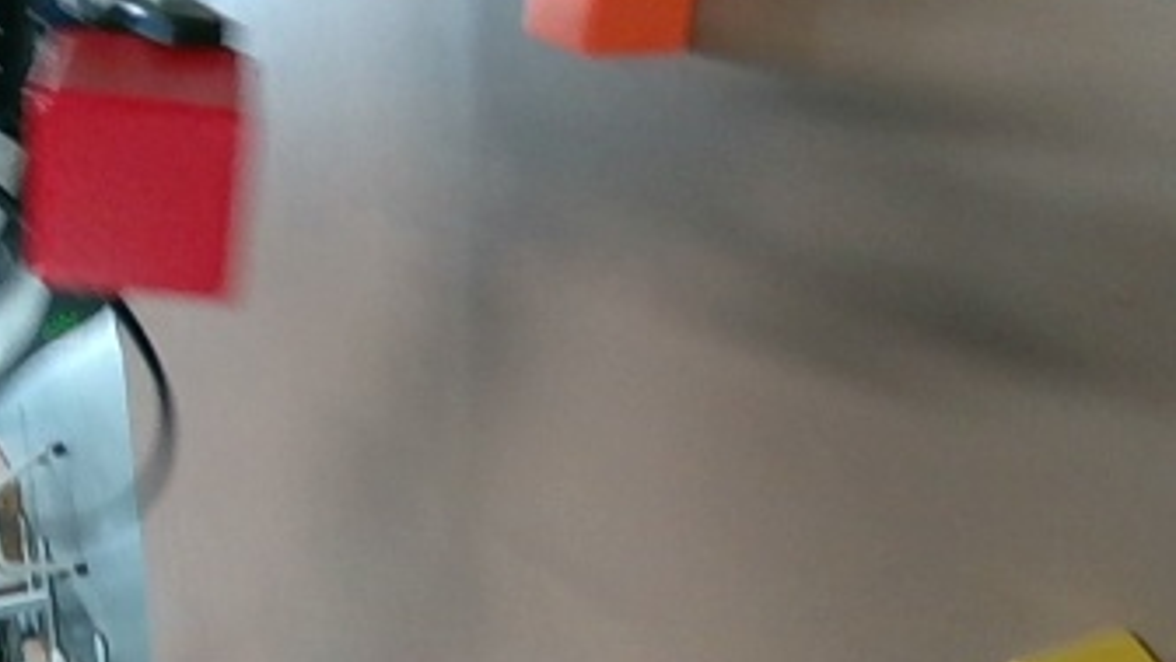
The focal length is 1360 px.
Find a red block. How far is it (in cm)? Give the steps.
Location: (134, 124)
Endpoints: (136, 40), (136, 288)
Span in the image = 288 − 40 = 248 px
Real span ≈ 6.6 cm
Depth = focal length × real span ÷ span in the image = 1360 × 6.6 ÷ 248 = 36.2 cm
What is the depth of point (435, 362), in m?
0.815
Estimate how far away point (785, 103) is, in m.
0.512
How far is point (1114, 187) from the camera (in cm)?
39.6
